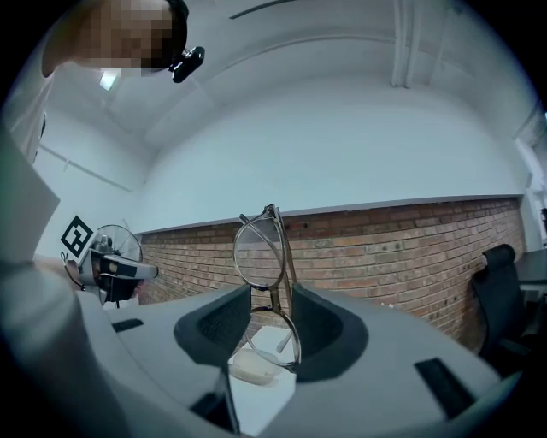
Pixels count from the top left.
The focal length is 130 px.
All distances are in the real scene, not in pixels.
Euclidean point (297,137)–point (297,103) = 19.2 in.
Euclidean point (174,216)–point (368,199) = 58.2 in.
Euclidean point (346,164)–point (191,288) = 58.3 in.
farther from viewpoint point (238,223) vs point (368,199) = Point (238,223).
point (191,288)/point (297,137) farther from lens = Point (191,288).
additional distance point (174,216) beyond point (346,164) = 15.1 in.
distance from camera to point (297,103) = 36.4 in.
